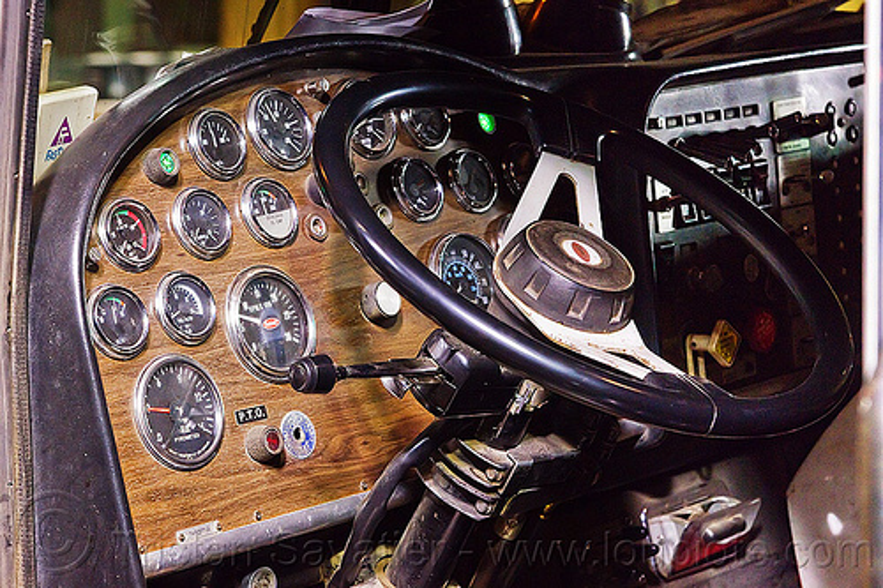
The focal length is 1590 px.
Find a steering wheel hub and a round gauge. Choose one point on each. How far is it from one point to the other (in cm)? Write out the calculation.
Steering wheel hub: at (567, 276), depth: about 131.5 cm
Round gauge: at (179, 412), depth: about 142.7 cm
Difference in the image plane: about 36.1 cm
Depth difference = 142.7 - 131.5 = 11.2 cm
Straight-line distance = sqrt(difference in the image plane^2 + depth difference^2) = sqrt(36.1^2 + 11.2^2) = 37.8 cm
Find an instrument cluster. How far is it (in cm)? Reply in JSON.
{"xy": [274, 225], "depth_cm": 154.4}
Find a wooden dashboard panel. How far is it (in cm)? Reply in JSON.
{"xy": [339, 334], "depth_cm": 155.7}
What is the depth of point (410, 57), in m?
1.64
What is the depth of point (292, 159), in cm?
158.0
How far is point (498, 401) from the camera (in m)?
1.42
